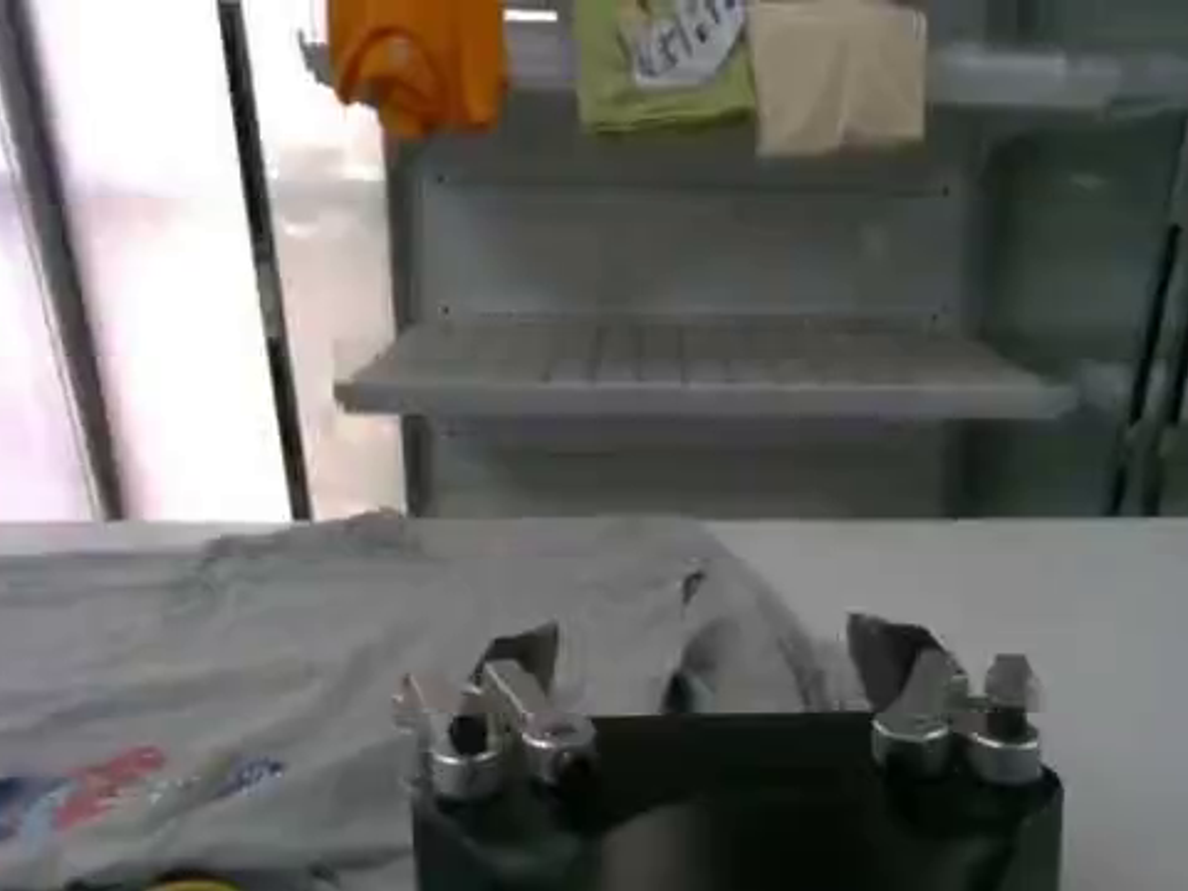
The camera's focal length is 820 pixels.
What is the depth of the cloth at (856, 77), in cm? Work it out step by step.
Physical size ≈ 18.6 cm
Endpoints: (756, 77), (924, 77)
Size in pixels = 924 - 756 = 168 px
Depth = focal length × physical size / size in pixels = 820 × 18.6 / 168 = 90.8 cm
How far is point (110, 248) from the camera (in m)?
1.50
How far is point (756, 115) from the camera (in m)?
0.88
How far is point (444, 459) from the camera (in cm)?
138.3
